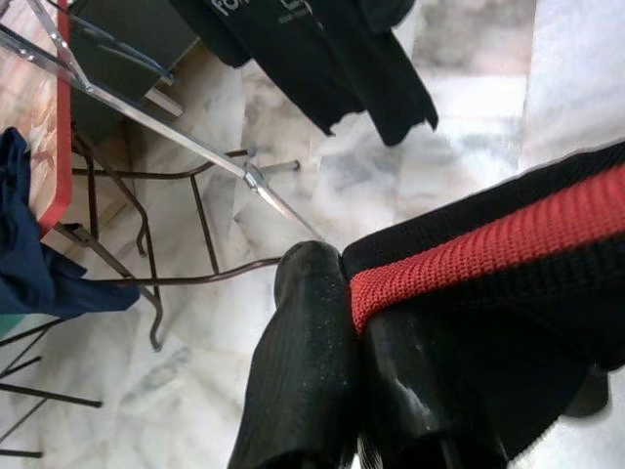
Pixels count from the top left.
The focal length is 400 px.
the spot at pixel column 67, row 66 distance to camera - 57.3 cm
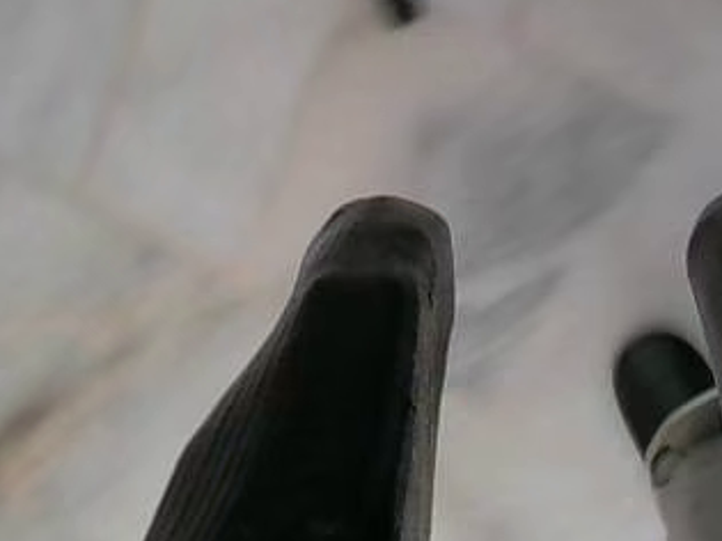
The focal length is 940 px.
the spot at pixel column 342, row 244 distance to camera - 8.6 cm
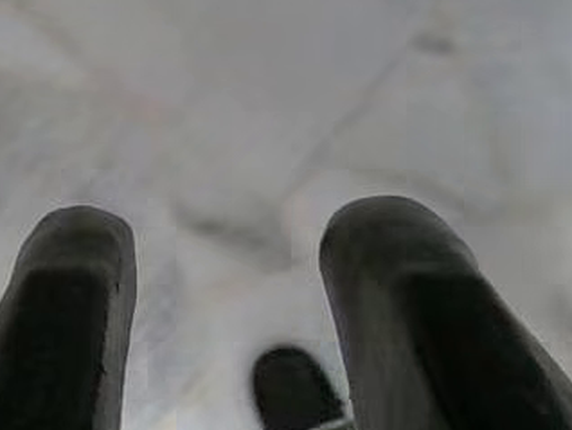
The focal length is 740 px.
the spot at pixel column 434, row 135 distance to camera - 64.4 cm
